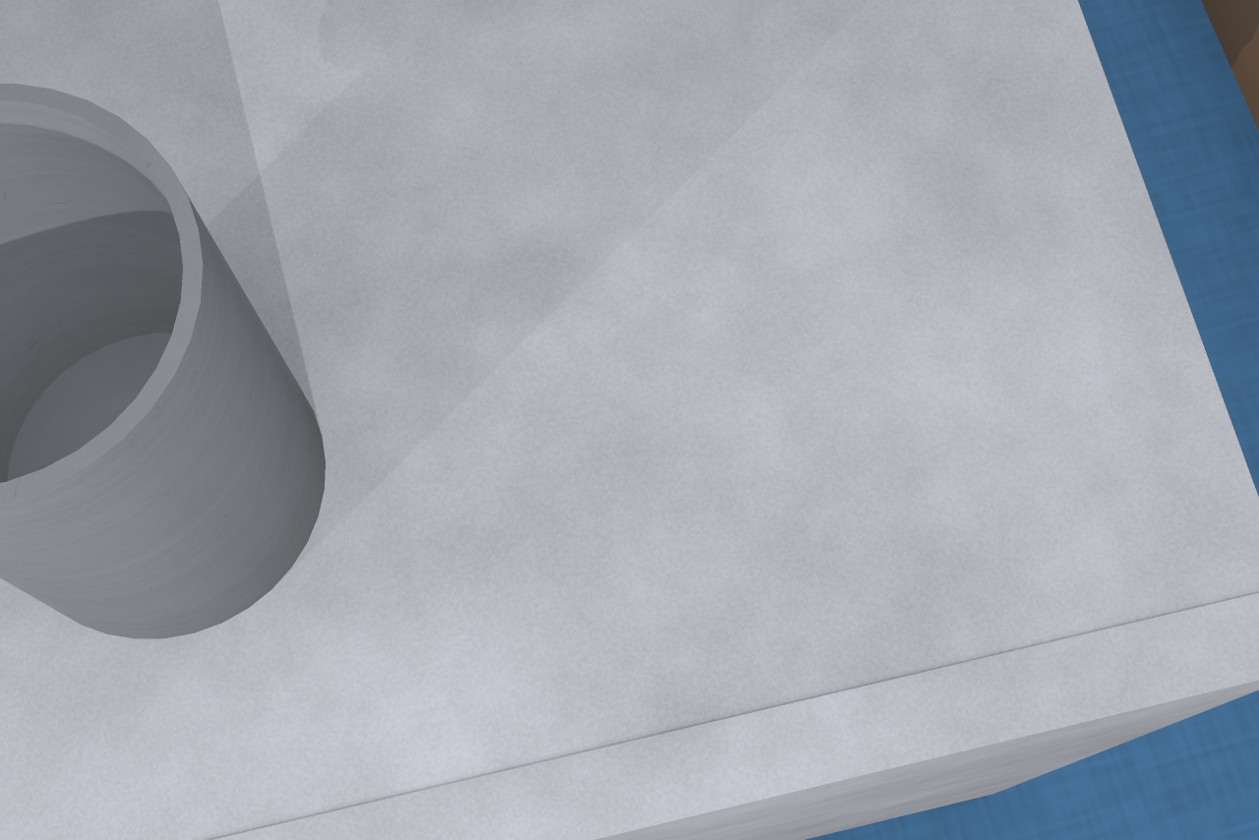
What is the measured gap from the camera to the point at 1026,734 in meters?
0.329

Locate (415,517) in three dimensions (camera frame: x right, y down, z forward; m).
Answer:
(-0.045, 0.021, 0.343)

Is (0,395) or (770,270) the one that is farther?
(770,270)

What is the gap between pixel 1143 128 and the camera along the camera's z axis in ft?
2.361

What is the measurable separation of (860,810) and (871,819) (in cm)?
11.1

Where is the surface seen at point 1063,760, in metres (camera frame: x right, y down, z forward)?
(0.131, 0.103, 0.488)

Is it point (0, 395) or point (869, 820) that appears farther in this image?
point (869, 820)

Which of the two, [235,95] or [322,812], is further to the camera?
[235,95]

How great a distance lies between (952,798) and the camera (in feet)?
1.871

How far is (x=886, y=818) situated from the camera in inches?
24.27

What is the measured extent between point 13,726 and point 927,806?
0.355 metres

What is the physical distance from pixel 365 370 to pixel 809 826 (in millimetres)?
244

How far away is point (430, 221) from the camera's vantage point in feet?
1.194

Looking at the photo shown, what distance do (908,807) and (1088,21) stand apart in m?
0.381

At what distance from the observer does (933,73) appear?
0.376 metres

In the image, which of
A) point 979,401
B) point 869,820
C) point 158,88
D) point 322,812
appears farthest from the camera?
point 869,820

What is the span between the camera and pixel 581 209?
1.197ft

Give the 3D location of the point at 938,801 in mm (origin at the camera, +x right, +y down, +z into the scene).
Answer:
(108, 134, 566)

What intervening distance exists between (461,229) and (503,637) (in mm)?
93

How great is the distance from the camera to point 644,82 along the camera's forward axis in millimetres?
375

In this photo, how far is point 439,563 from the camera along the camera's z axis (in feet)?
1.115

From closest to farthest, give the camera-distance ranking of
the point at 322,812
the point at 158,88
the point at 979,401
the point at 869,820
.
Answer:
the point at 322,812 → the point at 979,401 → the point at 158,88 → the point at 869,820

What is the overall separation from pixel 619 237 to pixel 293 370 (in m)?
0.078
